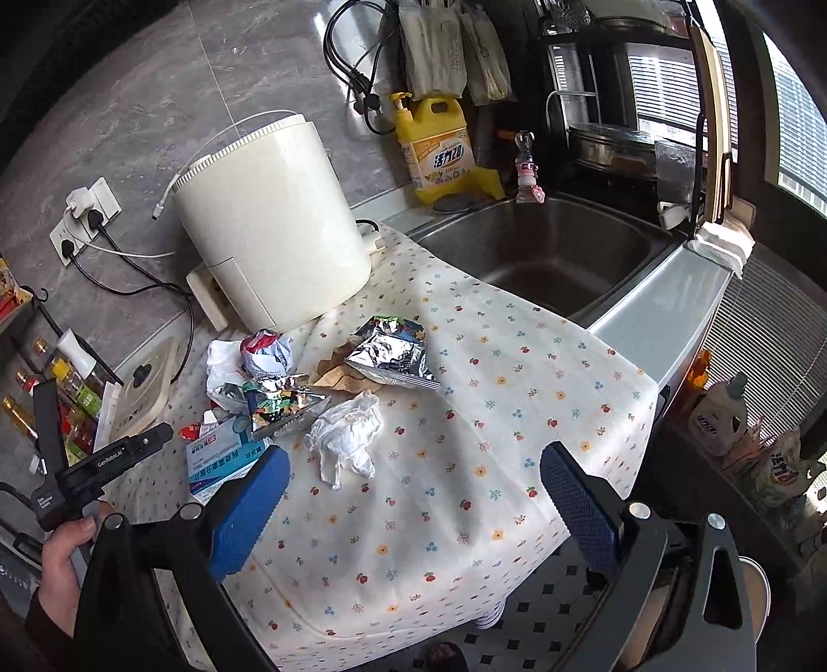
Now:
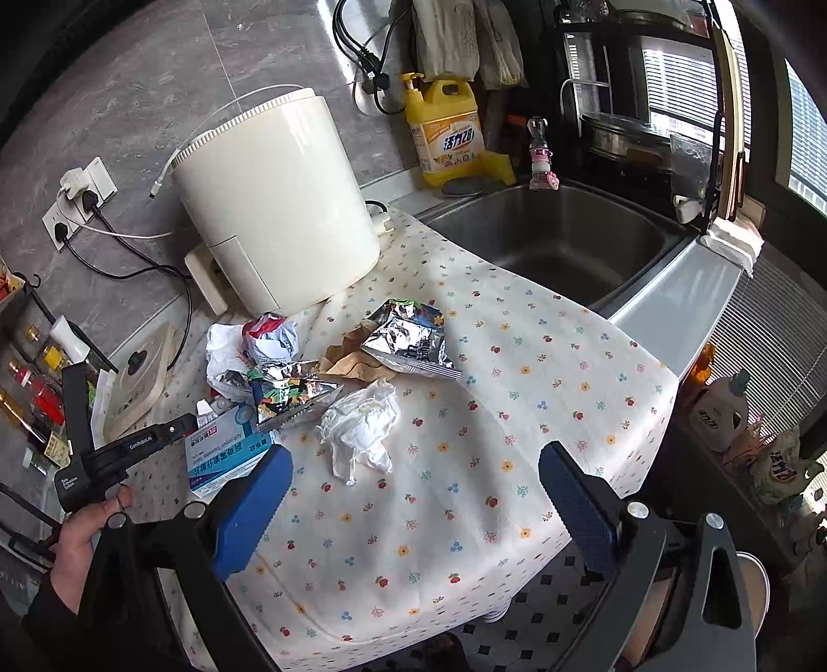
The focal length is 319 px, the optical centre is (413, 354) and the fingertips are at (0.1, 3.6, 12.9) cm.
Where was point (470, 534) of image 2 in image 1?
[445, 535]
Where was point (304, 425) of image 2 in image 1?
[296, 434]
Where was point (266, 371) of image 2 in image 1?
[261, 383]
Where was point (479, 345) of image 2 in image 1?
[459, 357]
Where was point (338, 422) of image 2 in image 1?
[326, 431]
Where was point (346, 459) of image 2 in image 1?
[332, 464]
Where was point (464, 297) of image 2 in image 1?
[447, 312]
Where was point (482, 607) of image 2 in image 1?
[468, 610]
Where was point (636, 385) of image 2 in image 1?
[612, 392]
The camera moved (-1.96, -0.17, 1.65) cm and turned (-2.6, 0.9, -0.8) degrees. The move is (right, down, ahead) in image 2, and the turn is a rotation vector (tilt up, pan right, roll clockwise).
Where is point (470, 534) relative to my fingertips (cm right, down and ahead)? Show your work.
Same point in image 1: (445, 535)
Lens distortion: too large to triangulate
Depth by eye ≈ 17.6 cm
Right of the camera ≈ 3.6 cm
Down from the camera ≈ 11.3 cm
From the fingertips = (right, down, depth) - fingertips = (3.6, 11.3, 17.6) - (0.1, 3.6, 12.9) = (3.5, 7.7, 4.7) cm
Would closing now pinch that exact spot? no
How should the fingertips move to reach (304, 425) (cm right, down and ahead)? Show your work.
Same point in image 1: (296, 434)
Lens distortion: too large to triangulate
Depth by eye ≈ 27.2 cm
Right of the camera ≈ -9.9 cm
Down from the camera ≈ 6.4 cm
From the fingertips = (right, down, depth) - fingertips = (-9.9, 6.4, 27.2) - (0.1, 3.6, 12.9) = (-10.0, 2.8, 14.3) cm
Would closing now pinch that exact spot? no
